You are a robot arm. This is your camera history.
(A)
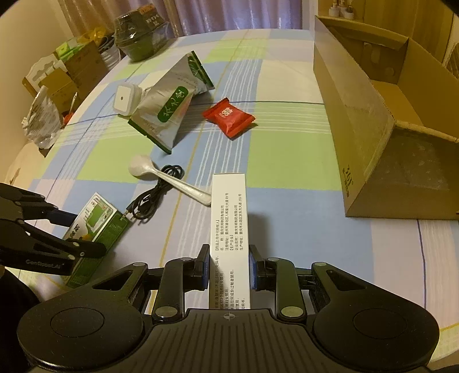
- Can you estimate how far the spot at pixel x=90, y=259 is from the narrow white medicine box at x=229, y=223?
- ~184 millimeters.
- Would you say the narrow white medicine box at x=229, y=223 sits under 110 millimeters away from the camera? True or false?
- False.
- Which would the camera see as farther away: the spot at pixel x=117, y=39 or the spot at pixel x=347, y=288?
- The spot at pixel x=117, y=39.
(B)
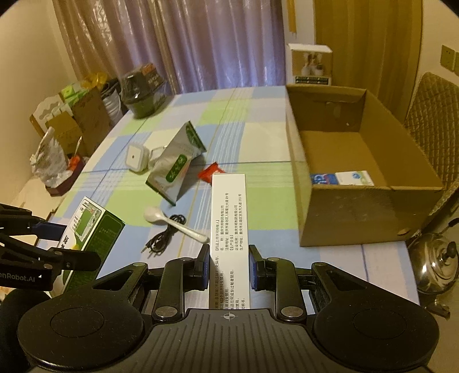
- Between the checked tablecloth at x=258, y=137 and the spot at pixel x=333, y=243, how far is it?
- ~328 millimeters.
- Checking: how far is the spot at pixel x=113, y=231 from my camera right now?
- ~188 millimeters.
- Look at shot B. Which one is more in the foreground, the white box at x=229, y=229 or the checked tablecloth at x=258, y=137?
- The white box.
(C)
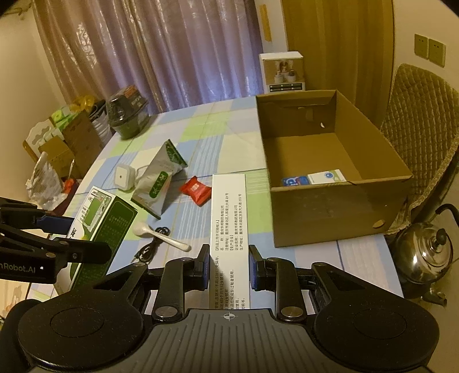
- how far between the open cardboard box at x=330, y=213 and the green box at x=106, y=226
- ~268 millimeters.
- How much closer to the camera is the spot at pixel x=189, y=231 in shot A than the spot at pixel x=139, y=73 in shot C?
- 1135 millimeters.
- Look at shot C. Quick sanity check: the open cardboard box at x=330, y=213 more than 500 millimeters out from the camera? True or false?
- False.
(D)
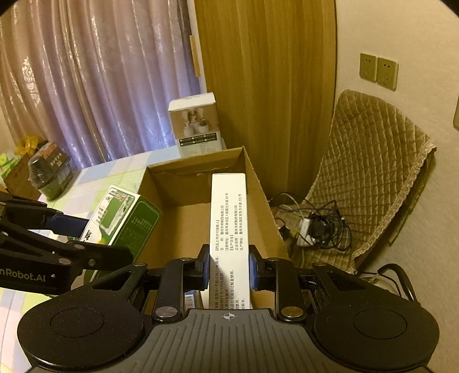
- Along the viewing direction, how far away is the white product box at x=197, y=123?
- ~571 millimeters.
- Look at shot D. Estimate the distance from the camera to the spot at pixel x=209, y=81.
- ~637 millimeters.
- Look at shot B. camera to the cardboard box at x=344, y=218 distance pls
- ~249 millimeters.
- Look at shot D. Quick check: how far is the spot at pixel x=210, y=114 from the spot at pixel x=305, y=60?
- ~424 millimeters.
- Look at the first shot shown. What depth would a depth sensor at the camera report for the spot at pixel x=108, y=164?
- ~312 millimeters.
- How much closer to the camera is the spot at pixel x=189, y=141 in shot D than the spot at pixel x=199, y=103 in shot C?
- 1058 millimeters.
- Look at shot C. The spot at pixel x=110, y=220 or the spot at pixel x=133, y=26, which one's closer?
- The spot at pixel x=110, y=220.
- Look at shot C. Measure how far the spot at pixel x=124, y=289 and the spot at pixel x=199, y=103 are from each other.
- ~1813 millimeters.
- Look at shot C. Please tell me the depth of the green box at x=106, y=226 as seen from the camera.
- ~164 millimeters.
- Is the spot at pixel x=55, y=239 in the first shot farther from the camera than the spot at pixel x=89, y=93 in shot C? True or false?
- False.
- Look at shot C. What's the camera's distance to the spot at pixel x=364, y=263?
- ~281 millimeters.
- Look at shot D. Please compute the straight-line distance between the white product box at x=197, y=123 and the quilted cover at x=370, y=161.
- ~525 millimeters.
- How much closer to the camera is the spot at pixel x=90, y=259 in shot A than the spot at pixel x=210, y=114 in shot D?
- 354 millimeters.
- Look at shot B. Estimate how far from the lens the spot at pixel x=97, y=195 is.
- ~473 millimeters.
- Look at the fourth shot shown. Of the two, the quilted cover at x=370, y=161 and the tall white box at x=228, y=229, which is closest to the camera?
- The tall white box.
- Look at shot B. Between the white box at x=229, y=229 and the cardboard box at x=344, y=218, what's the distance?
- ~187 millimeters.
